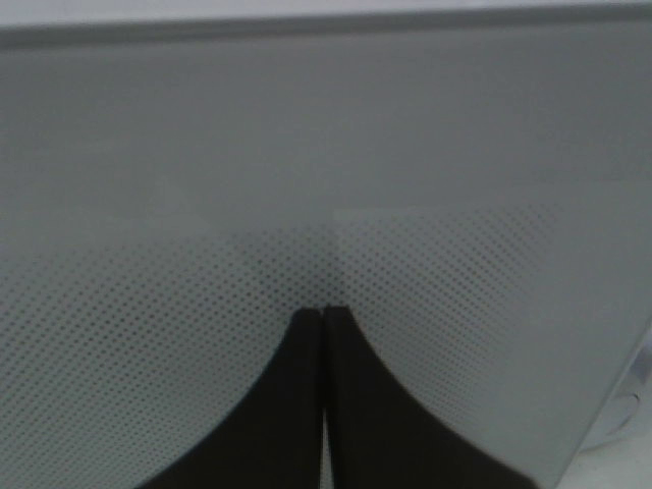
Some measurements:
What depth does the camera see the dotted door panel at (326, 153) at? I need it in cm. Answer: 12.0 cm
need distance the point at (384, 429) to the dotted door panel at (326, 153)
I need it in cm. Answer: 6.8 cm
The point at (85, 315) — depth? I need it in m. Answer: 0.125 m
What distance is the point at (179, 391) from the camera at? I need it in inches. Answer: 5.6 in
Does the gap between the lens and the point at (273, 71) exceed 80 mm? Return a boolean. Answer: true
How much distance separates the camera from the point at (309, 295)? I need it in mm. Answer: 137 mm
